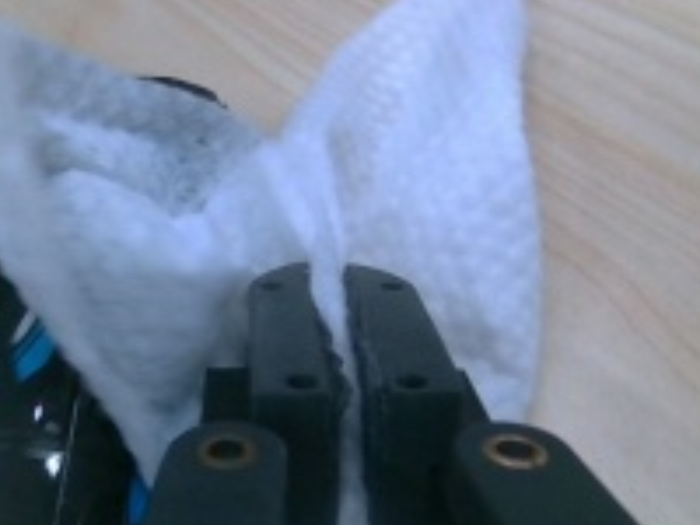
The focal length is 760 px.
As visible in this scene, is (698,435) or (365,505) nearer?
(365,505)

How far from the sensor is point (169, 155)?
0.12 metres

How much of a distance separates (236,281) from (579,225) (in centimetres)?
6.3

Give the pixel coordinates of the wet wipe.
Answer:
(222, 267)

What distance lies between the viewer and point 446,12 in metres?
0.15

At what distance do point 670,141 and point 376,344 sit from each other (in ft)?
0.27

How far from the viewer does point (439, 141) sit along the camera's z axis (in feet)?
0.41

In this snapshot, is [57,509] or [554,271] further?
[554,271]

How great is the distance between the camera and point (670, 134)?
13.8cm

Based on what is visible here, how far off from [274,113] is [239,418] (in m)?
0.10

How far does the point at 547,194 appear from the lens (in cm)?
13.2

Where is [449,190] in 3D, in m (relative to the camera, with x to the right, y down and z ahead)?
(0.014, -0.010, 0.114)

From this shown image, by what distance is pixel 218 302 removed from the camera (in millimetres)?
94

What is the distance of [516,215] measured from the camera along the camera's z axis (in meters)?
0.11

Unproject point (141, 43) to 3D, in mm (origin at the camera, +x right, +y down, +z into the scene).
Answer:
(-50, -52, 178)

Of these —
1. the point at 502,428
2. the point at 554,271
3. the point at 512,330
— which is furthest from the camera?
the point at 554,271

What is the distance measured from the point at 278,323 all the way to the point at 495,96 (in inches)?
2.65

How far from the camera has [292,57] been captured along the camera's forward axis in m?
0.17
